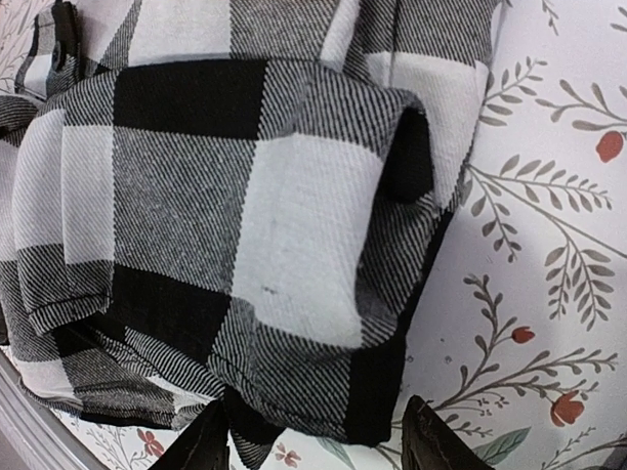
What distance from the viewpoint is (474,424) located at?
0.090 m

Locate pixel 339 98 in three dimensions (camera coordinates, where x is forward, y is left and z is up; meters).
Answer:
(0.065, -0.005, 0.027)

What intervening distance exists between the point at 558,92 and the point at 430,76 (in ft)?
0.133

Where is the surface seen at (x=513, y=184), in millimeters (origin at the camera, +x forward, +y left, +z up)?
(84, -55, 14)

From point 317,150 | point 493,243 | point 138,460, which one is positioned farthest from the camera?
point 138,460

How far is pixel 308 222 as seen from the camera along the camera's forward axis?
0.068m

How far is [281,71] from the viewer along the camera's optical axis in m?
0.074

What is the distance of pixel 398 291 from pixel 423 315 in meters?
0.027

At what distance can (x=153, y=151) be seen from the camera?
82mm

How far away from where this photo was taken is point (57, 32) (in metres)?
0.098

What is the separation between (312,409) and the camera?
6.9 centimetres

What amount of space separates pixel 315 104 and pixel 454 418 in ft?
0.319

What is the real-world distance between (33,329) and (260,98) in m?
0.105

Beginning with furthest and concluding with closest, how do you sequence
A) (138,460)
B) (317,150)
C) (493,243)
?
(138,460), (493,243), (317,150)

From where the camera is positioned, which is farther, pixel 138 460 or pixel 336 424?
pixel 138 460

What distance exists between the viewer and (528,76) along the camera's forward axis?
0.079 meters

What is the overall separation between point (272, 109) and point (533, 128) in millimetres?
70

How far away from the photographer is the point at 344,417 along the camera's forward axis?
0.069 m

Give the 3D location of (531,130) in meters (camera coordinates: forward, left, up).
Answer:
(0.081, -0.060, 0.029)

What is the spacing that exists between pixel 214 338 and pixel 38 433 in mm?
288

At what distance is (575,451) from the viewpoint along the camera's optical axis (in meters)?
0.077

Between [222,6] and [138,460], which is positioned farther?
[138,460]

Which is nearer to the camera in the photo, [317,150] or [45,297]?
[317,150]
